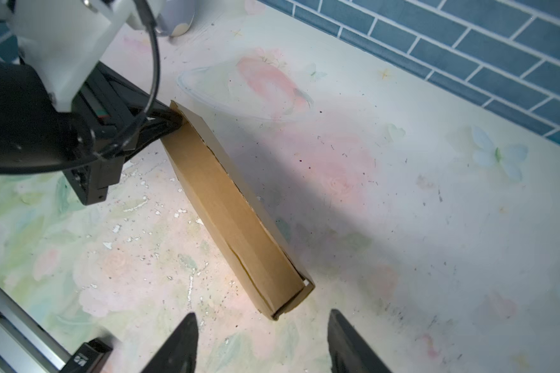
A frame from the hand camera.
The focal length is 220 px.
[request] In the direction the gripper is pointing, how far off is the box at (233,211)? In inches, please. Leave out the unit.
[reply] 4.3
[request] Give the horizontal offset in the image from the fingertips to the box. In inches, please.
[reply] left 0.9
